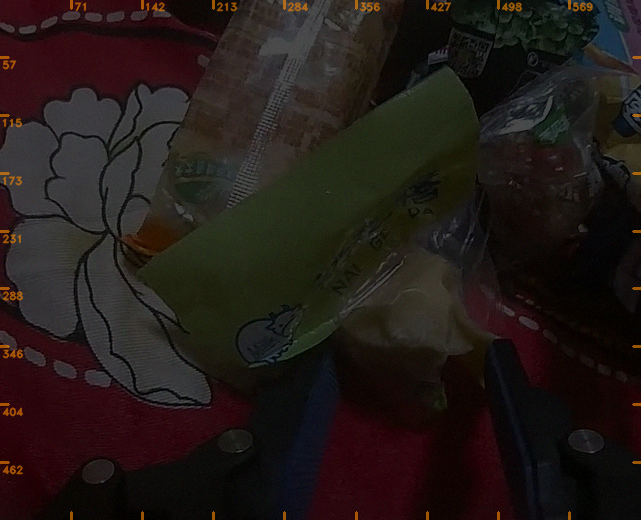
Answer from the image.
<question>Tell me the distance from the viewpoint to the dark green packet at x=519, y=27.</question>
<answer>11.5 centimeters.</answer>
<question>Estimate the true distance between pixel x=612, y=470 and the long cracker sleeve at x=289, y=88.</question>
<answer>10.8 centimeters.</answer>
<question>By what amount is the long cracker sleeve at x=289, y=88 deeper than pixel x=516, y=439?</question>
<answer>3.4 centimeters.</answer>
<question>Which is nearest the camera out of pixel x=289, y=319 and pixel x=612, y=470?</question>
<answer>Pixel x=612, y=470.</answer>
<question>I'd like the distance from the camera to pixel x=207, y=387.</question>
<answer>11.2 centimeters.</answer>
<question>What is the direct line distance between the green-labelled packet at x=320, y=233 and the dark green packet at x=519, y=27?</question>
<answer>8.6 centimeters.</answer>
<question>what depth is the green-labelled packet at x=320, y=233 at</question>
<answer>9.3 centimeters.</answer>
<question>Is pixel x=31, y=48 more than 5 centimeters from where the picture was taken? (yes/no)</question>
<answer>Yes.</answer>
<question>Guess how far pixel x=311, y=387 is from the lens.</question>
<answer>9.8 centimeters.</answer>
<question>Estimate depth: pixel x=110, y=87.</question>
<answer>12.9 centimeters.</answer>
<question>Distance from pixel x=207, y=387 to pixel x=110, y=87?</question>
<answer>9.2 centimeters.</answer>
